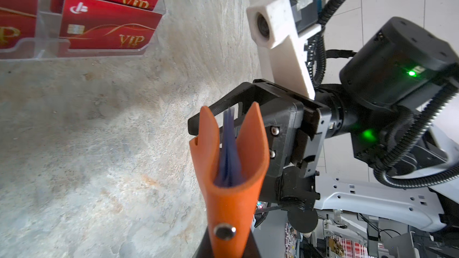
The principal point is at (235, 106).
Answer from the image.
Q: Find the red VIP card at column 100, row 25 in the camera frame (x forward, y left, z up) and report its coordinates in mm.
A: (154, 108, 75)
